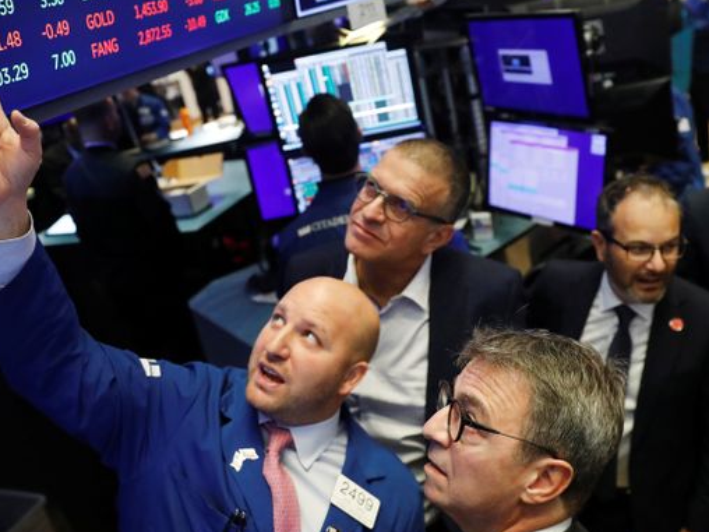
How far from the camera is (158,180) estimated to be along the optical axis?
5.30m

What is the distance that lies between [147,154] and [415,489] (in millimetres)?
3171

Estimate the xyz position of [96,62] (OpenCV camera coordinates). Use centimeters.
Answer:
(-59, -47, 180)

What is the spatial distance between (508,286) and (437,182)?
0.37 metres

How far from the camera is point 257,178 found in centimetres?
390

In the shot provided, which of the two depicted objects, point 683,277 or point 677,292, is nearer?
point 677,292

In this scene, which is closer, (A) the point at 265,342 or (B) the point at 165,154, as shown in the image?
(A) the point at 265,342

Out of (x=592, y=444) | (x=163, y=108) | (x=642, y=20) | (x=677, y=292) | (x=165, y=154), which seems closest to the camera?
(x=592, y=444)

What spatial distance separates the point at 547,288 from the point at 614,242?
0.96 feet

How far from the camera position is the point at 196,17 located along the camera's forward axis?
82.6 inches

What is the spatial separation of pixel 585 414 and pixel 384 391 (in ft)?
2.82

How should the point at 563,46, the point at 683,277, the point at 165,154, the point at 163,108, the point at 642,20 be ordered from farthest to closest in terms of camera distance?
the point at 163,108 → the point at 165,154 → the point at 642,20 → the point at 563,46 → the point at 683,277

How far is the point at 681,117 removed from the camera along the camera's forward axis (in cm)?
359

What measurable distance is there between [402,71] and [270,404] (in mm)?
2052

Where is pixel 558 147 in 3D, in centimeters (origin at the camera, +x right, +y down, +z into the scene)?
(80, -46, 309)

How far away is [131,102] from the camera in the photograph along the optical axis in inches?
211

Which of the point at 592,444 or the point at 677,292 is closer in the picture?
the point at 592,444

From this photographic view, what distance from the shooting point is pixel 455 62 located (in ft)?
11.6

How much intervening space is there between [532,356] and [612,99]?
2.24m

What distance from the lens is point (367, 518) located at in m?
1.65

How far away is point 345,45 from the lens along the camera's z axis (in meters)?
3.36

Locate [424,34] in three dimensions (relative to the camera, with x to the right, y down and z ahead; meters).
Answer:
(0.33, -1.09, 3.71)

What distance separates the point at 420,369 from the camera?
2220 millimetres
